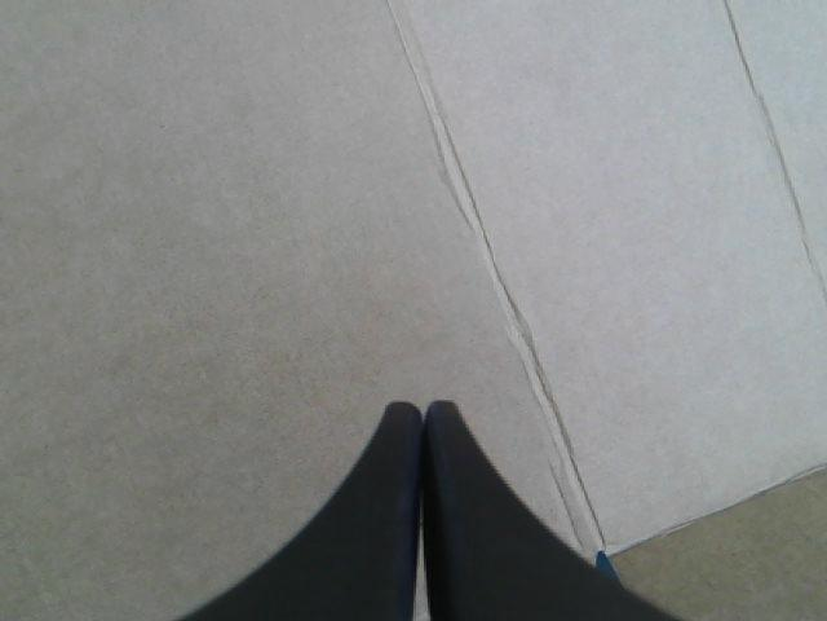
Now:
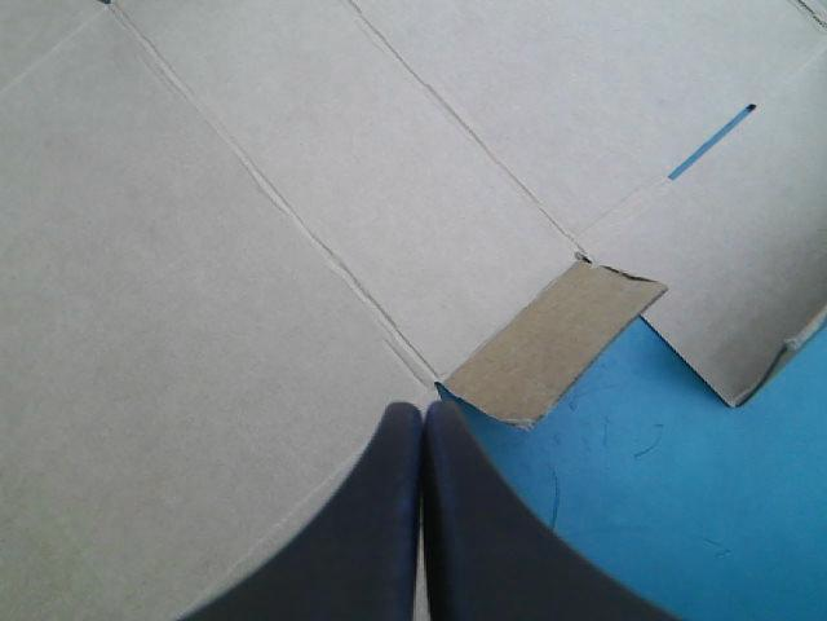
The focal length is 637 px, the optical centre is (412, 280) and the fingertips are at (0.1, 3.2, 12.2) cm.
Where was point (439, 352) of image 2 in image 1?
[620, 511]
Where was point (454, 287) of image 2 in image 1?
[675, 428]
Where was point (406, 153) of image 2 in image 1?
[684, 196]
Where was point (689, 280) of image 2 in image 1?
out of view
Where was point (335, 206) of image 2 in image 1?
[547, 242]
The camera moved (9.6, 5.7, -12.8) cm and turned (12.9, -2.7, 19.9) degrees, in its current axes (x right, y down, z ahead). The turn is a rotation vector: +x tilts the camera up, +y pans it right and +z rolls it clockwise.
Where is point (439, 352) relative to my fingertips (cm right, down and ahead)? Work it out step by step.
In image 1: (620, 511)
Lens distortion: small
Without the rotation = (620, 511) rotated by (-12.9, 2.7, -19.9) degrees = (778, 589)
Disparity in x = 778 - 439 = 339 px
Pixels from centre = 778 - 412 = 366 px
Depth = (focal length * move right - pixels from centre * move ahead) / disparity = (637 * 9.6 - 366 * (-12.8)) / 339 = (6115.2 - (-4684.8)) / 339 = 10800 / 339 = 31.9 cm
Right of the camera = (x - centre x) * depth / focal length = (439 - 412) * 31.9 / 637 = 1.4 cm
Down from the camera = (y - centre y) * depth / focal length = (352 - 280) * 31.9 / 637 = 3.6 cm
From the fingertips = (right, down, depth) - fingertips = (1.4, 3.6, 31.9) - (0.1, 3.2, 12.2) = (1.3, 0.4, 19.7) cm
Between the fingers? no
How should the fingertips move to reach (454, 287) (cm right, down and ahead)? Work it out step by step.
In image 1: (675, 428)
Lens distortion: small
Without the rotation = (675, 428) rotated by (-12.9, 2.7, -19.9) degrees = (793, 476)
Disparity in x = 793 - 454 = 339 px
Pixels from centre = 793 - 412 = 381 px
Depth = (focal length * move right - pixels from centre * move ahead) / disparity = (637 * 9.6 - 381 * (-12.8)) / 339 = (6115.2 - (-4876.8)) / 339 = 10992 / 339 = 32.4 cm
Right of the camera = (x - centre x) * depth / focal length = (454 - 412) * 32.4 / 637 = 2.1 cm
Down from the camera = (y - centre y) * depth / focal length = (287 - 280) * 32.4 / 637 = 0.4 cm
From the fingertips = (right, down, depth) - fingertips = (2.1, 0.4, 32.4) - (0.1, 3.2, 12.2) = (2.0, -2.8, 20.2) cm
Between the fingers? no
